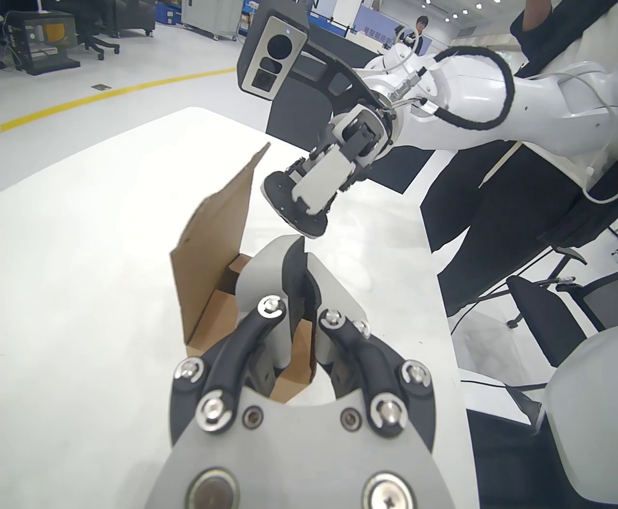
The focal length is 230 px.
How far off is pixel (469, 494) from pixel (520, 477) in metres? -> 0.508m.
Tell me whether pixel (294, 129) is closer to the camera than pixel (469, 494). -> No.
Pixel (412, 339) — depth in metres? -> 0.292m.
